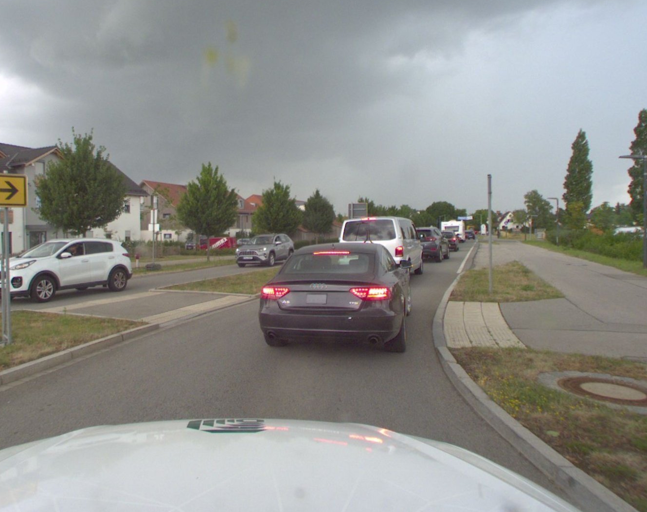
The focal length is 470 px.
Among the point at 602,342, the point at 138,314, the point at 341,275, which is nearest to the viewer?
the point at 341,275

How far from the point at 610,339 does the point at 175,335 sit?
19.4 ft

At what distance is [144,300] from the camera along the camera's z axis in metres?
11.0

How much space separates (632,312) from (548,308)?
1.16 meters

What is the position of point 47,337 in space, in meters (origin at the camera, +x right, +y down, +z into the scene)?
(-4.22, 1.24, 6.48)

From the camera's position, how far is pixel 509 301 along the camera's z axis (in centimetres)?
1067

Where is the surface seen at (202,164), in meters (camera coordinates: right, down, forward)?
(-8.80, -6.40, 32.22)

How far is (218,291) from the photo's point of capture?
1245 centimetres

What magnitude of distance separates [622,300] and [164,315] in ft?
29.6

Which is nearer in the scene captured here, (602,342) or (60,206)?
(602,342)

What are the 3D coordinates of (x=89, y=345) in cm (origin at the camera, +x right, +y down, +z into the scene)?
(-331, 125, 612)

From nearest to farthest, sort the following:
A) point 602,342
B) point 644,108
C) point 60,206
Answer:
point 602,342, point 60,206, point 644,108

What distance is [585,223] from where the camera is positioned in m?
62.7

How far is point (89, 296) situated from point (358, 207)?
54773 millimetres

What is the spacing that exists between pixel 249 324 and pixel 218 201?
2521 cm

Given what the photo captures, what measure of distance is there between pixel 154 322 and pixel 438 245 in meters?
17.0

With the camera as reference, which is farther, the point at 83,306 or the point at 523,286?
the point at 523,286

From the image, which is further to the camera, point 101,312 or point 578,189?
point 578,189

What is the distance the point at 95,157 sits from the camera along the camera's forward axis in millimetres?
20952

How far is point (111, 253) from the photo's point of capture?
13.2m

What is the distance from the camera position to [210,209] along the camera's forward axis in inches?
1243

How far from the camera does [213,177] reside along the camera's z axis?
32.6 m

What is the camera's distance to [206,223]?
3135cm
